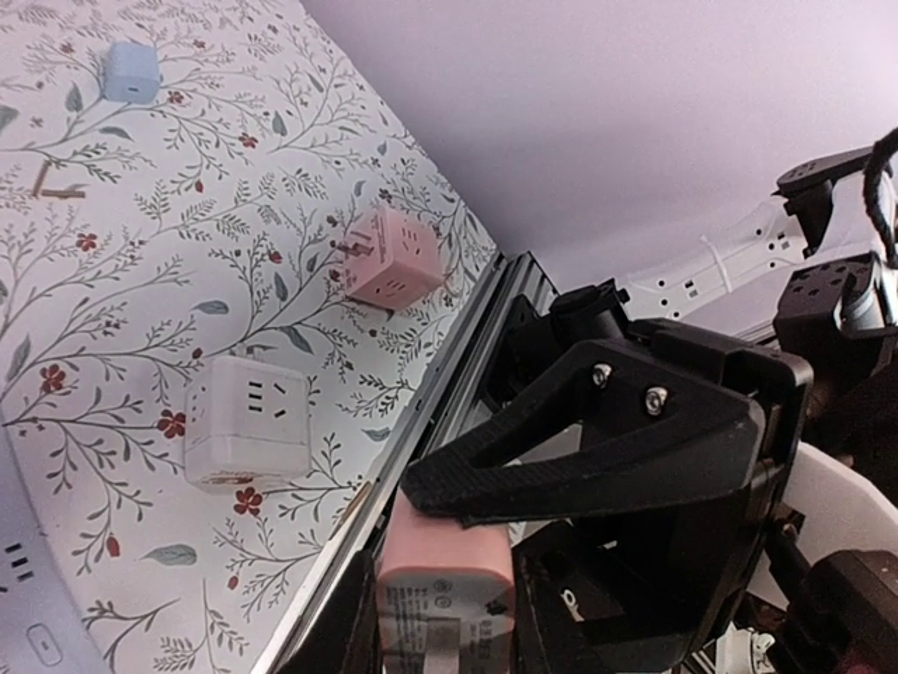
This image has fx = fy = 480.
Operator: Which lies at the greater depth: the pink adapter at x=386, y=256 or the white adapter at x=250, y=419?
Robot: the pink adapter
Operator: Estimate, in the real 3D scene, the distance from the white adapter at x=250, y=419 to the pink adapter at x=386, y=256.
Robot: 18 cm
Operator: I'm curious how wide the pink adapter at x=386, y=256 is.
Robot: 8 cm
